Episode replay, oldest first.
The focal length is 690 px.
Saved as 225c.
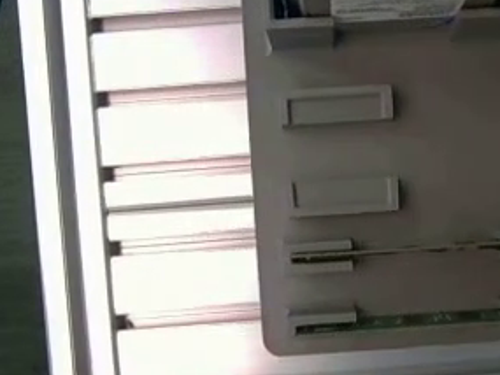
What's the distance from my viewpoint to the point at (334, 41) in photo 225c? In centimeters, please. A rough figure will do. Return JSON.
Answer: {"value_cm": 36}
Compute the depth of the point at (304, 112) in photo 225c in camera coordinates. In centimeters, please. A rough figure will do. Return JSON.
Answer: {"value_cm": 36}
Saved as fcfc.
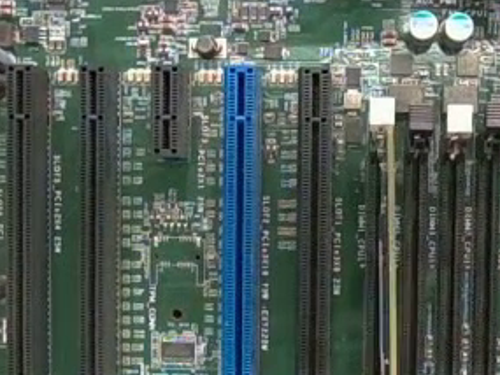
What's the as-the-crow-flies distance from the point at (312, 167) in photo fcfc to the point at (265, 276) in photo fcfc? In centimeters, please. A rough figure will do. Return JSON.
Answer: {"value_cm": 3}
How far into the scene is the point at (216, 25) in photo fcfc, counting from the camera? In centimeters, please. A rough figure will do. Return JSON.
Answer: {"value_cm": 21}
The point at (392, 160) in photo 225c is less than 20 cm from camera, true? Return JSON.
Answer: {"value": false}
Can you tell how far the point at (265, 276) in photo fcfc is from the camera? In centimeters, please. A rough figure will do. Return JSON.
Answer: {"value_cm": 20}
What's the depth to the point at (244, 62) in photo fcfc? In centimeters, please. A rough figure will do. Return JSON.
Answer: {"value_cm": 20}
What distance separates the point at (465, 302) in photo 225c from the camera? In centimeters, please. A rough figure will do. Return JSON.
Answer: {"value_cm": 35}
